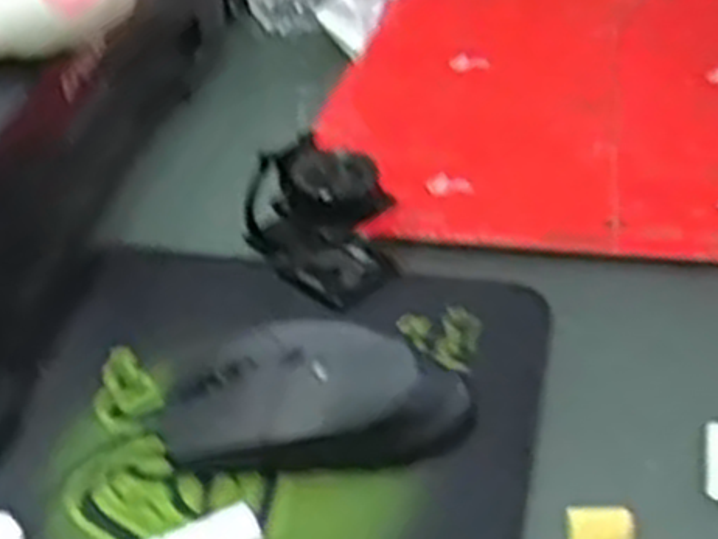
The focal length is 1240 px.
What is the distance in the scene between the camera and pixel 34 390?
48.7 centimetres

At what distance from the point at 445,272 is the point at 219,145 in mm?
296

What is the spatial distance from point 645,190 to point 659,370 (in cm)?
11.0

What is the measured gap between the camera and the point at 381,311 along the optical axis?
1.713 ft

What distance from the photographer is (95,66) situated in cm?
50.7

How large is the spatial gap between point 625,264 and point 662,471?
11.7cm

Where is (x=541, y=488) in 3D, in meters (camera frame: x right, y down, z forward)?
(0.064, 0.076, 0.443)

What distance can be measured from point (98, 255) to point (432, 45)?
0.22 metres

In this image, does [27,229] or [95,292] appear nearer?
[27,229]

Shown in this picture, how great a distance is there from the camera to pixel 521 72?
2.104ft

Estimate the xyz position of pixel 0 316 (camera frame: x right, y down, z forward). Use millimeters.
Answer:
(-135, 18, 464)

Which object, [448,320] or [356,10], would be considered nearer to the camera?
[448,320]

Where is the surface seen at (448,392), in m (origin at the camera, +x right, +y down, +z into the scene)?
(0.033, 0.045, 0.464)

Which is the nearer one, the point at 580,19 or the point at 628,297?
the point at 628,297

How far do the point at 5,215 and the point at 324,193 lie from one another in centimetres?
12.6

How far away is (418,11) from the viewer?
0.69 m

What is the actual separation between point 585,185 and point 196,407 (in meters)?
0.22

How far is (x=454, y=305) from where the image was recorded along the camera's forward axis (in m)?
0.52

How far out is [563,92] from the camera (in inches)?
24.72

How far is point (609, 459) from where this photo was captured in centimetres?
45.0

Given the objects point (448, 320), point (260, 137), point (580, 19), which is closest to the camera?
point (448, 320)

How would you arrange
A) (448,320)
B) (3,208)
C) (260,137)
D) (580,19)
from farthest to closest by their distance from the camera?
(260,137), (580,19), (448,320), (3,208)

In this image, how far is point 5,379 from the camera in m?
0.47
